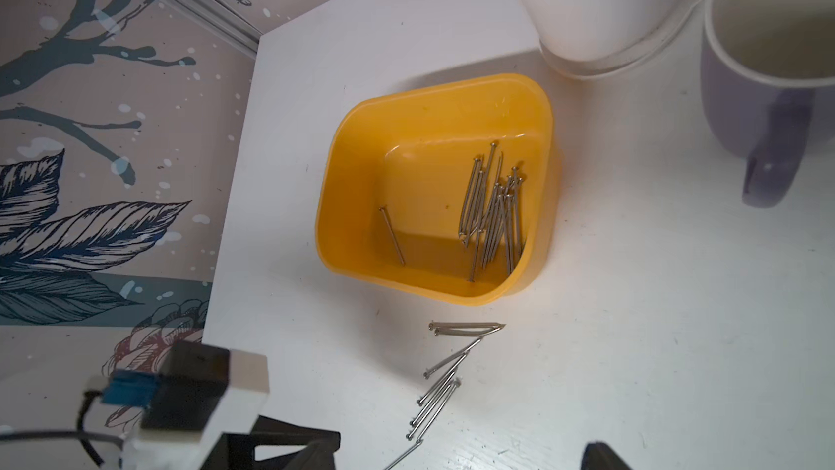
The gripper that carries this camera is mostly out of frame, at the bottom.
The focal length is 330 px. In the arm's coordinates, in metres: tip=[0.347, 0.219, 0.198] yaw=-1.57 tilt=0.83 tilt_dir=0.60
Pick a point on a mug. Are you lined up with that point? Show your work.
Mug: at (787, 103)
Going straight down, the gripper lands at: (588, 386)
Error right in the picture ≈ 0.106 m
Error up in the picture ≈ 0.124 m
Picture right, in the arm's axes = (cos(yaw), sin(yaw)) = (cos(-1.57), sin(-1.57)) = (0.001, -1.000)
Picture up, in the arm's axes = (-sin(yaw), cos(yaw)) = (1.000, 0.001)
Move = error right * picture right + error up * picture up = 0.106 * (0.001, -1.000) + 0.124 * (1.000, 0.001) = (0.124, -0.106) m
Target = tip + move = (0.347, 0.219) + (0.124, -0.106) = (0.471, 0.113) m
Distance to move = sqrt(0.124^2 + (-0.106)^2) = 0.163 m
Lined up (within 0.02 m)? 0.163 >= 0.02, so no
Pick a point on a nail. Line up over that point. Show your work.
Nail: at (416, 444)
Going straight down, the gripper lands at: (588, 386)
Error right in the picture ≈ -0.163 m
Error up in the picture ≈ -0.063 m
Picture right, in the arm's axes = (cos(yaw), sin(yaw)) = (cos(-1.57), sin(-1.57)) = (0.001, -1.000)
Picture up, in the arm's axes = (-sin(yaw), cos(yaw)) = (1.000, 0.001)
Move = error right * picture right + error up * picture up = -0.163 * (0.001, -1.000) + (-0.063) * (1.000, 0.001) = (-0.063, 0.163) m
Target = tip + move = (0.347, 0.219) + (-0.063, 0.163) = (0.284, 0.382) m
Distance to move = sqrt((-0.063)^2 + 0.163^2) = 0.175 m
Lined up before moving (within 0.02 m)? 0.175 >= 0.02, so no
